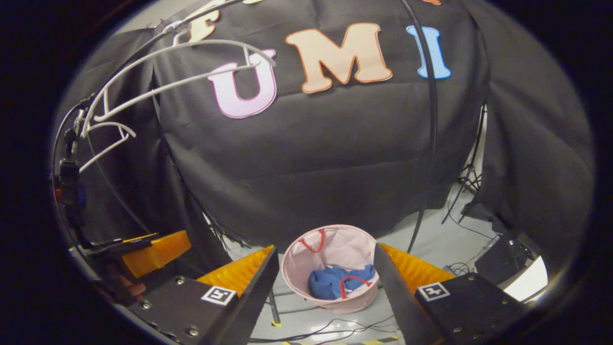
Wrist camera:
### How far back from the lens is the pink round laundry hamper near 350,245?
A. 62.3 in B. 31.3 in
B

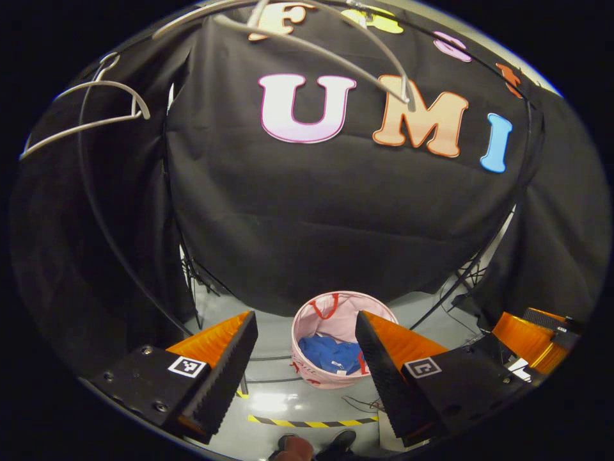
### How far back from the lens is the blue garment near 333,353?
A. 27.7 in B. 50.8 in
A

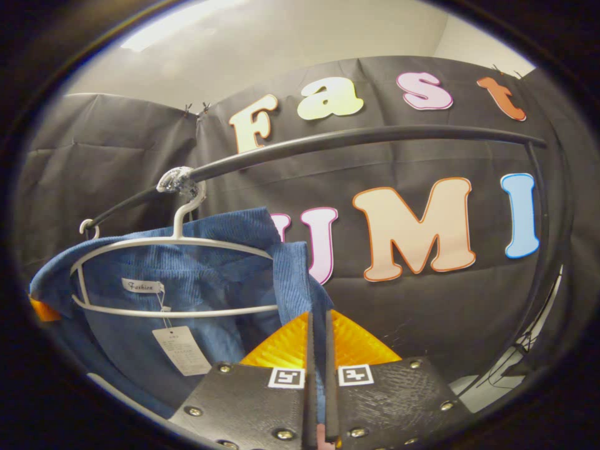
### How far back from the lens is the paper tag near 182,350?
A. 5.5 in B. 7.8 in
A

